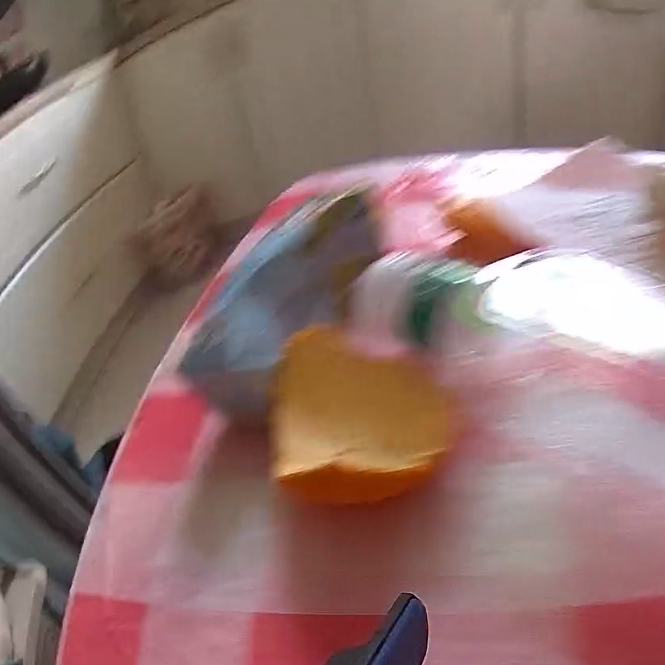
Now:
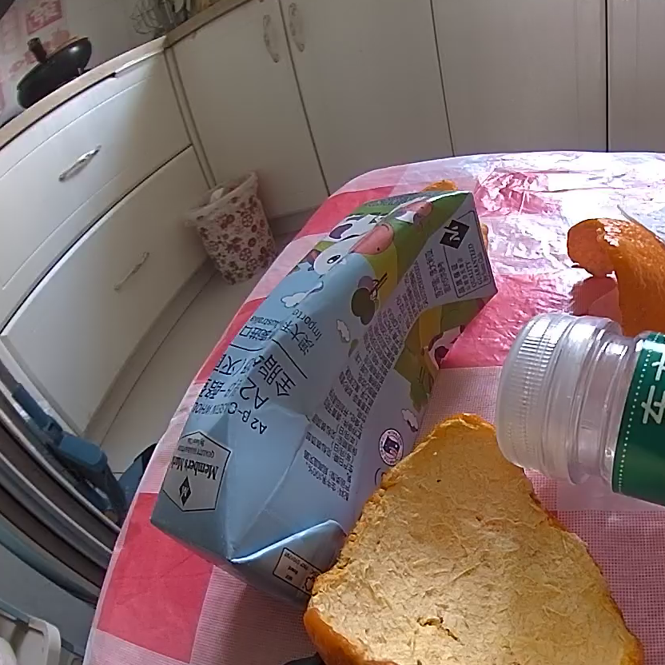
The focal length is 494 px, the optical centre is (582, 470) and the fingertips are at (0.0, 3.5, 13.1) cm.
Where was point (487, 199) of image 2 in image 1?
[396, 191]
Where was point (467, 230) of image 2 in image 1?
[371, 209]
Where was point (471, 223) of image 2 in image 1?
[374, 205]
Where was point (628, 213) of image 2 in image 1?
[493, 194]
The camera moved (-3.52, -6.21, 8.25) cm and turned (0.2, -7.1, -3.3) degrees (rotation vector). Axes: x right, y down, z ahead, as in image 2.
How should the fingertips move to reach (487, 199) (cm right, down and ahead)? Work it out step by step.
Match in image 1: (396, 191)
Lens distortion: too large to triangulate
Depth ~ 23.4 cm
Right of the camera ~ -5.2 cm
Down from the camera ~ -14.6 cm
From the fingertips = (right, down, depth) - fingertips = (-5.2, -14.6, 23.4) - (0.0, 3.5, 13.1) = (-5.2, -18.1, 10.3) cm
Would closing now pinch that exact spot? no
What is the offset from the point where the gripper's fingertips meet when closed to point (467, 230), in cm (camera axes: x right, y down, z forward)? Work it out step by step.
Match in image 1: (371, 209)
Lens distortion: too large to triangulate
Depth ~ 13.7 cm
Right of the camera ~ -3.6 cm
Down from the camera ~ -7.4 cm
From the fingertips = (right, down, depth) - fingertips = (-3.6, -7.4, 13.7) - (0.0, 3.5, 13.1) = (-3.6, -10.9, 0.6) cm
Would closing now pinch that exact spot? no
